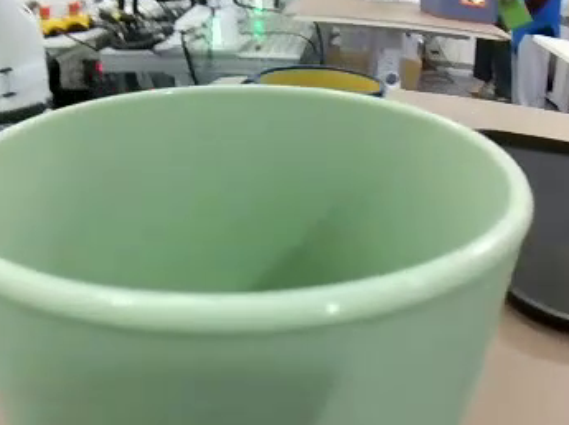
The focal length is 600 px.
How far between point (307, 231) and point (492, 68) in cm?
425.6

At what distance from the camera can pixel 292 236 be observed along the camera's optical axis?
0.13 meters

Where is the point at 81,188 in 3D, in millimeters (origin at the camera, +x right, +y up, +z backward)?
(-39, 5, -111)

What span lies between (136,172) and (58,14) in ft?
6.16

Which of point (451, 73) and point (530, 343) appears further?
point (451, 73)

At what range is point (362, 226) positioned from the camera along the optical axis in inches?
4.75

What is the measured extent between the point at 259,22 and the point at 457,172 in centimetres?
213.2

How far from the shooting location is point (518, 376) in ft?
0.97

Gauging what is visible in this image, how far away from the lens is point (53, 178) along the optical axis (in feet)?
0.34

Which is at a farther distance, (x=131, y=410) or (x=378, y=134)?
(x=378, y=134)

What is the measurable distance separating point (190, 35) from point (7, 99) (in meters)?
1.14

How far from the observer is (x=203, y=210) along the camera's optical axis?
127 mm

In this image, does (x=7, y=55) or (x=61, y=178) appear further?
(x=7, y=55)

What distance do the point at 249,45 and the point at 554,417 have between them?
1.64m

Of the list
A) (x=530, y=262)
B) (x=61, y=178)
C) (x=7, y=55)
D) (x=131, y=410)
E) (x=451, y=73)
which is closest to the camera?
(x=131, y=410)

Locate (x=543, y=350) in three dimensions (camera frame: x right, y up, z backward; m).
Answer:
(0.150, -0.077, -0.315)

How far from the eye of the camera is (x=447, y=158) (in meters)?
0.10

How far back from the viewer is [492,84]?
407.1 cm

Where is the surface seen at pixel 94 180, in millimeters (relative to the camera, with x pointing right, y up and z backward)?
(-37, 7, -113)

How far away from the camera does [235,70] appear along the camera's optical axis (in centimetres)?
165.4

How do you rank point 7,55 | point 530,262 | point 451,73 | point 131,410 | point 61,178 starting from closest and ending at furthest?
point 131,410
point 61,178
point 530,262
point 7,55
point 451,73

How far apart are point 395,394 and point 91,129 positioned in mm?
77

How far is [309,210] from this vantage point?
0.413ft
